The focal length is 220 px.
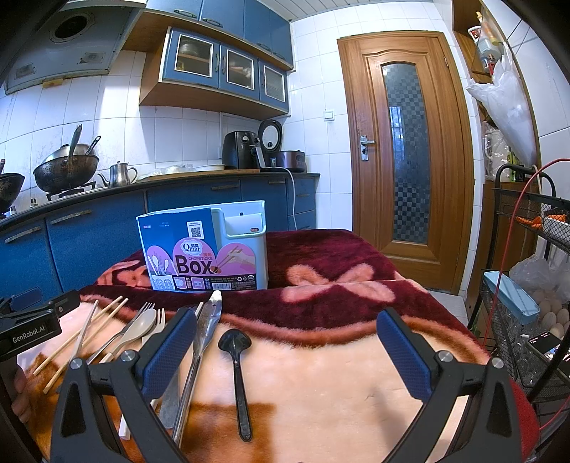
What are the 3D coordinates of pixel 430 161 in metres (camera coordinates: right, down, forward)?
(0.923, -0.545, 1.095)

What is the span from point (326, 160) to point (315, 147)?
0.435 feet

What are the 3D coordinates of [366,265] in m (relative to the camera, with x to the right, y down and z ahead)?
(0.135, 0.030, 0.345)

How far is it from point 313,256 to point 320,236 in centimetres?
14.3

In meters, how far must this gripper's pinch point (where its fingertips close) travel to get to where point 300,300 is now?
0.126

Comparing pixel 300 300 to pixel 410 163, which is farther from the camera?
pixel 410 163

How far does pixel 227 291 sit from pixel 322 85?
1.702 metres

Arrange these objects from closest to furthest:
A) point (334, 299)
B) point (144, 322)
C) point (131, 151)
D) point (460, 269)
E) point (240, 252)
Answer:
1. point (144, 322)
2. point (334, 299)
3. point (240, 252)
4. point (131, 151)
5. point (460, 269)

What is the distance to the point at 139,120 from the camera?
35.04 inches

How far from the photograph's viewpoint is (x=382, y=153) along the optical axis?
1.250 metres

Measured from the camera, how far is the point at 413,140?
1.113 m

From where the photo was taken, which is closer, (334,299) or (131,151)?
(334,299)

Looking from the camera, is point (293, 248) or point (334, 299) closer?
point (334, 299)

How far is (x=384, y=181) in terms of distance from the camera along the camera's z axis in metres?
1.300

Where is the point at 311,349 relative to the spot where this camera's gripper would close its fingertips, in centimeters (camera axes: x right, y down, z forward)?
(2.1, 5.1, 4.2)

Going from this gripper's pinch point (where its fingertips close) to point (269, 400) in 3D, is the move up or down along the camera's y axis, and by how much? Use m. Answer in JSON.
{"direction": "down", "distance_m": 0.068}

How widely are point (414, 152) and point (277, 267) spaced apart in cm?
131.2

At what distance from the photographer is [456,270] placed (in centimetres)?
114.6

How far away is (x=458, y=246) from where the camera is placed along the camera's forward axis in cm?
111.2

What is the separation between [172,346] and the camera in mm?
77

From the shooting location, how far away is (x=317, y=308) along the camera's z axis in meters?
0.235

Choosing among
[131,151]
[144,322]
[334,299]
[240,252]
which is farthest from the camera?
[131,151]

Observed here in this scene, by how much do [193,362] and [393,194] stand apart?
57.29 inches

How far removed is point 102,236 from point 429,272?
1.756 meters

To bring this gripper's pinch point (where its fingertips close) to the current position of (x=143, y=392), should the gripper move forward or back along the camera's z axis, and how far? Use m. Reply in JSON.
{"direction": "back", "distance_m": 0.079}

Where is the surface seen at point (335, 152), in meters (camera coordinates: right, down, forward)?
(0.361, -0.688, 1.452)

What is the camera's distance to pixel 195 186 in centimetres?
79.1
